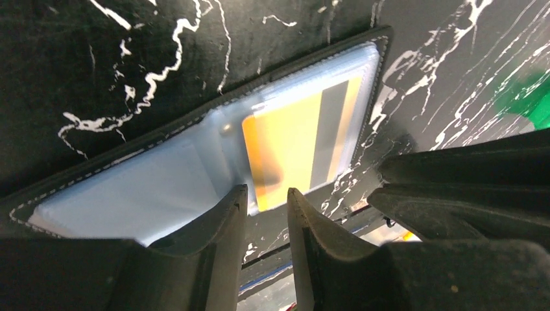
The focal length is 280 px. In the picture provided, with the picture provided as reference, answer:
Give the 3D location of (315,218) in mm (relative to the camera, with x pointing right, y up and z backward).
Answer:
(16, -21, -97)

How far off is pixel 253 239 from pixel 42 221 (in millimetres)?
158

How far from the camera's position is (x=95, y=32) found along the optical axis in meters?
0.068

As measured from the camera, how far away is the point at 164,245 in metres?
0.072

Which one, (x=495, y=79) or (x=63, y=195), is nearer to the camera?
(x=63, y=195)

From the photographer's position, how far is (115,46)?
7.2cm

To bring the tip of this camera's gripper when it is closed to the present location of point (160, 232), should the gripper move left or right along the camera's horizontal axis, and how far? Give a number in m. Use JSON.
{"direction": "left", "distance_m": 0.050}

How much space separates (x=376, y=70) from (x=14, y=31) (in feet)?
0.403

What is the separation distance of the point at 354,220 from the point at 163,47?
1.180 feet

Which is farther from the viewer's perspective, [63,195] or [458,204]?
[458,204]

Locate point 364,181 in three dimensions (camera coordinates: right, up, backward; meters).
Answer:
(0.090, -0.022, -0.268)

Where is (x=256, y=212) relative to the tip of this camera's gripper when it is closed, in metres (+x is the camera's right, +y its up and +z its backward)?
(-0.006, -0.018, -0.034)

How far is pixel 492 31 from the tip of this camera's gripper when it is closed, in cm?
17.1

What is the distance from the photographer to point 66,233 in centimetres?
10.4

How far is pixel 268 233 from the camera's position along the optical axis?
0.791 ft

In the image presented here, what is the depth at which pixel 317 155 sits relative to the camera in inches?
5.97

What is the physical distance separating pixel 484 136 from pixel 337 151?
14.37 inches

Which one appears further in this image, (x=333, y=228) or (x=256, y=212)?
(x=256, y=212)

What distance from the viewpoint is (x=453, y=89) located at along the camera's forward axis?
0.208m

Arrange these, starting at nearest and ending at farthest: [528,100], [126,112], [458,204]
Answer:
[126,112], [458,204], [528,100]

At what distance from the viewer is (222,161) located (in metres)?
0.121

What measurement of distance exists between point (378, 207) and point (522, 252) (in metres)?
0.109

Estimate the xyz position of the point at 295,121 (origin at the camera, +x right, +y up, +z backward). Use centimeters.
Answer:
(1.1, 1.6, -12.1)

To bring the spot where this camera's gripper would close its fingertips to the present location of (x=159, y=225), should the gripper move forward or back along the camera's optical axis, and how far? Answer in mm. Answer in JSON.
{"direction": "back", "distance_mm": 21}

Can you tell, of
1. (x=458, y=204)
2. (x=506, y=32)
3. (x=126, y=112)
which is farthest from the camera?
(x=506, y=32)

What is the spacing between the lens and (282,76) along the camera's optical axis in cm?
10.6

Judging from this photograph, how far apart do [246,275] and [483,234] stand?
248 millimetres
